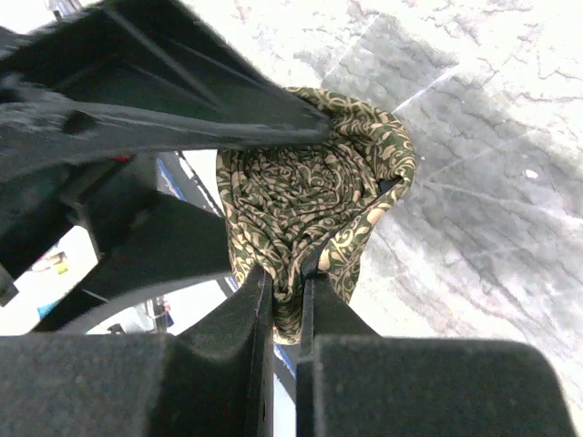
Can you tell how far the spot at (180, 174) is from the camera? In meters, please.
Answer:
0.476 m
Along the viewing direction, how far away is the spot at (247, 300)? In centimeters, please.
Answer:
9.9 cm
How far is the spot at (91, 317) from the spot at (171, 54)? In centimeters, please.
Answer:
12.7 cm
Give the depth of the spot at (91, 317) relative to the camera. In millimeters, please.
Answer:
190 mm
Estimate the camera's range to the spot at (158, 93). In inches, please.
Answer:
5.2 in
